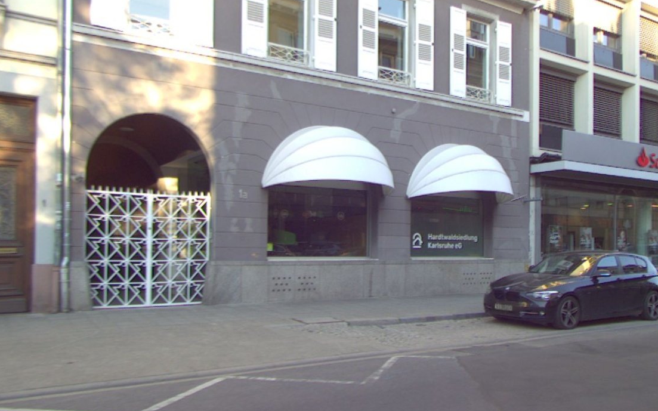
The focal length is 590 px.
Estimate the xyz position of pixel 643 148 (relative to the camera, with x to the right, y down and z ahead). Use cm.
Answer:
(972, -168, 1810)

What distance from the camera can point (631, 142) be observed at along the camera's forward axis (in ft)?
59.2

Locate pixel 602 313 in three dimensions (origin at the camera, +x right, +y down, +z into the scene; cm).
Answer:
(520, 197, 1104)

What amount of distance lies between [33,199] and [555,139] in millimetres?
14581

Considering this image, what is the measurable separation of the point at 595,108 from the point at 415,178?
26.1ft

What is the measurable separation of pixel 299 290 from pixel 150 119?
476 cm

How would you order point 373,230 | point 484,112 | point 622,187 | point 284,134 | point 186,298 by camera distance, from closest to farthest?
point 186,298 → point 284,134 → point 373,230 → point 484,112 → point 622,187

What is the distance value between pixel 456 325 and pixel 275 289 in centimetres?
398

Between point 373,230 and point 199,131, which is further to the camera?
point 373,230

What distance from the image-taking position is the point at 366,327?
10.1 meters

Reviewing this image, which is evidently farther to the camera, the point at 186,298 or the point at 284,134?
the point at 284,134

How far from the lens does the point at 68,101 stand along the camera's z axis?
10662 mm

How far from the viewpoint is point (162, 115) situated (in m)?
11.8

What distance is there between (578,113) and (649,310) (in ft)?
29.2

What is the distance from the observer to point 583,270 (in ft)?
36.8

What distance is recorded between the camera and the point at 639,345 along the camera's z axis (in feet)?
28.4

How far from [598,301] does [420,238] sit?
4.96 m

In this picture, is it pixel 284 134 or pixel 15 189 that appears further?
pixel 284 134

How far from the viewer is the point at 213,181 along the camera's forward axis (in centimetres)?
1224

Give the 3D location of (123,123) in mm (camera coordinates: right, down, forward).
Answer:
(-4587, -1751, 13473)

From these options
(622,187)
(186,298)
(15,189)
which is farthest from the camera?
(622,187)

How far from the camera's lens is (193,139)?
41.4ft

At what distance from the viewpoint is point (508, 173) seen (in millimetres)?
16682
